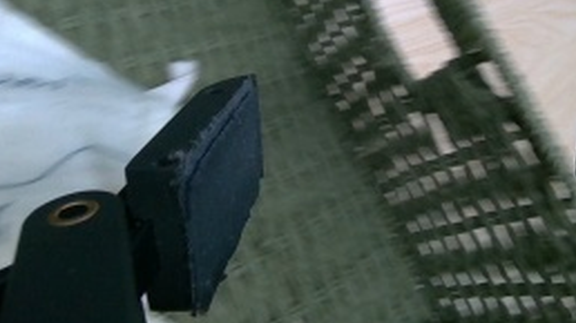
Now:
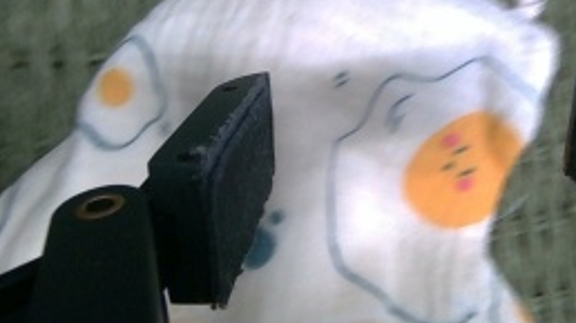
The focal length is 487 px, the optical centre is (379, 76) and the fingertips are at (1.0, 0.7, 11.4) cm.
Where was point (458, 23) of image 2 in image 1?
[53, 122]
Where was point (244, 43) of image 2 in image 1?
out of view
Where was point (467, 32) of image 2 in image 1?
[65, 127]
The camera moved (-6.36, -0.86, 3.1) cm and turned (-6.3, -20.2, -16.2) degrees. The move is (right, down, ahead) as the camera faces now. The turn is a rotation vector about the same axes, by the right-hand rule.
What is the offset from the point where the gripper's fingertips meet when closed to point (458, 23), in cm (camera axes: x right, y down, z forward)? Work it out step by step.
Same point in image 1: (53, 122)
Lens distortion: small
Corrected for the turn = (53, 122) rotated by (6.3, 20.2, 16.2) degrees = (266, 8)
Disparity in x = 266 - 458 = -192 px
Pixels from centre = 266 - 379 = -113 px
Depth = (focal length × move right - pixels from centre × move ahead) / disparity = (487 × (-6.36) - (-113) × 3.1) / (-192) = (-3097.32 - (-350.3)) / (-192) = -2747.02 / (-192) = 14.3 cm
Right of the camera = (x - centre x) × depth / focal length = (458 - 379) × 14.3 / 487 = 2.3 cm
Down from the camera = (y - centre y) × depth / focal length = (23 - 76) × 14.3 / 487 = -1.6 cm
From the fingertips = (right, down, depth) - fingertips = (2.3, -1.6, 14.3) - (1.0, 0.7, 11.4) = (1.3, -2.3, 2.9) cm
Between the fingers? no
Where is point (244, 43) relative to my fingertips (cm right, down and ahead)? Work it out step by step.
Same point in image 1: out of view, so can't triangulate
Estimated depth ≈ 13.3 cm
Right of the camera = (x - centre x) × depth / focal length = (244 - 379) × 13.3 / 487 = -3.7 cm
Down from the camera = (y - centre y) × depth / focal length = (43 - 76) × 13.3 / 487 = -0.9 cm
From the fingertips = (right, down, depth) - fingertips = (-3.7, -0.9, 13.3) - (1.0, 0.7, 11.4) = (-4.7, -1.6, 1.9) cm
Between the fingers? no
